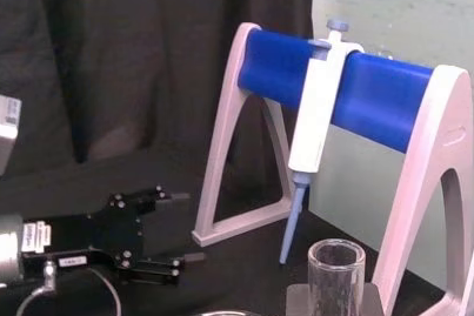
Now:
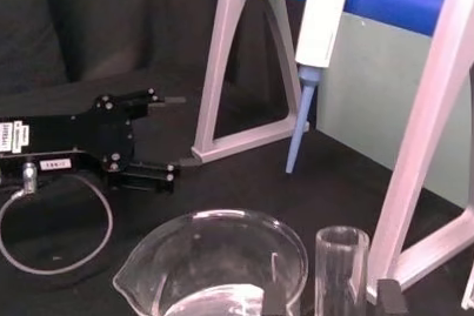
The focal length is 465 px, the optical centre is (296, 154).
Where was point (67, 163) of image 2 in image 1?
[83, 260]
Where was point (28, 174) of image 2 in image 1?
[49, 272]
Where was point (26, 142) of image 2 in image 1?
[48, 242]
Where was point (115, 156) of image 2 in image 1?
[127, 254]
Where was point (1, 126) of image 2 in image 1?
[26, 227]
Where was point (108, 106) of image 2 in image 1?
[121, 204]
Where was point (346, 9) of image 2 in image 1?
[332, 122]
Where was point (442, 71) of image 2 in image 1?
[414, 185]
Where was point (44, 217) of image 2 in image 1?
[54, 304]
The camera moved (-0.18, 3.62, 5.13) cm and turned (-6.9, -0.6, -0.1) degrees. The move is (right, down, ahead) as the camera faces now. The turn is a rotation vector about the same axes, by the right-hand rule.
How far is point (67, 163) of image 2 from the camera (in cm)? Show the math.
Same point in image 1: (83, 260)
Lens distortion: small
Without the rotation = (83, 260) rotated by (6.9, 0.6, 0.1) degrees = (93, 202)
Parallax in y = 202 - 163 = 39 px
Pixels from centre = 202 - 154 = 48 px
Depth = (focal length × move down - pixels from centre × move ahead) / parallax = (465 × 3.62 - 48 × 5.13) / 39 = (1683.3 - 246.24) / 39 = 1437.06 / 39 = 36.8 cm
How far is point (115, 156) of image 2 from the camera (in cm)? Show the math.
Same point in image 1: (127, 254)
Lens distortion: small
Without the rotation = (127, 254) rotated by (6.9, 0.6, 0.1) degrees = (135, 196)
Parallax in y = 196 - 156 = 40 px
Pixels from centre = 196 - 154 = 42 px
Depth = (focal length × move down - pixels from centre × move ahead) / parallax = (465 × 3.62 - 42 × 5.13) / 40 = (1683.3 - 215.46) / 40 = 1467.84 / 40 = 36.7 cm
